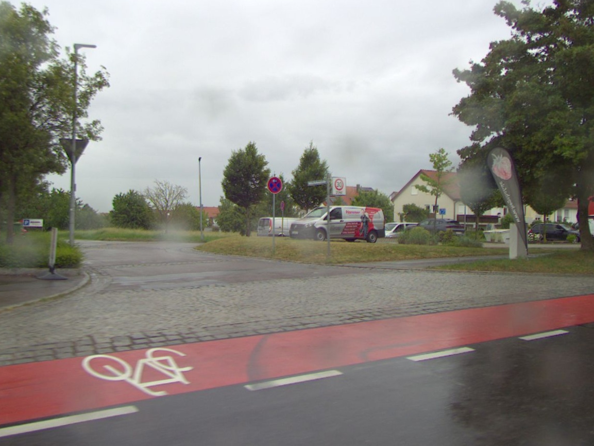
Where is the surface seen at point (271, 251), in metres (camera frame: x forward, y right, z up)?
(18.48, -0.97, -0.99)

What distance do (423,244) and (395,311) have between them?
12.7 meters

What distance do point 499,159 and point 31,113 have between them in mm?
13393

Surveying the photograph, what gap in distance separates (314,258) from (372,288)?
684 cm

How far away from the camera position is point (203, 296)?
8.59 meters

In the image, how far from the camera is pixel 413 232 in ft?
77.0

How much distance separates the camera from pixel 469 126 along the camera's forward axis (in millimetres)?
19256

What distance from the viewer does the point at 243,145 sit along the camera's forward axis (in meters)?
29.2

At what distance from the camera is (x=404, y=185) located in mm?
77531

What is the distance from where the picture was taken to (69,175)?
531 inches

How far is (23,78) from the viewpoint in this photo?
1094 centimetres

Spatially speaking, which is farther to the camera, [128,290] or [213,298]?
[128,290]

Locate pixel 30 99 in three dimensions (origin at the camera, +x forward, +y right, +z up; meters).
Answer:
(11.82, -6.65, 2.95)

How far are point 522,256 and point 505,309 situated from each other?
807 centimetres

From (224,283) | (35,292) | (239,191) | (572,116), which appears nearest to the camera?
(35,292)

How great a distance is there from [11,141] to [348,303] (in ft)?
32.6

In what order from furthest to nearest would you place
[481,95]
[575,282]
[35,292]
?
[481,95] > [575,282] > [35,292]

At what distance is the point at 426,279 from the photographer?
11366 millimetres

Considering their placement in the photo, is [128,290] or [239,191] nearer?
[128,290]

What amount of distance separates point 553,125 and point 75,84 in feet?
42.2

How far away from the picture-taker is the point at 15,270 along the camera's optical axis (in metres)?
11.3

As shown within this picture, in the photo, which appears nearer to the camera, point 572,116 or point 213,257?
point 572,116

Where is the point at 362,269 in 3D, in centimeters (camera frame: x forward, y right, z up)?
(1387, 168, -119)
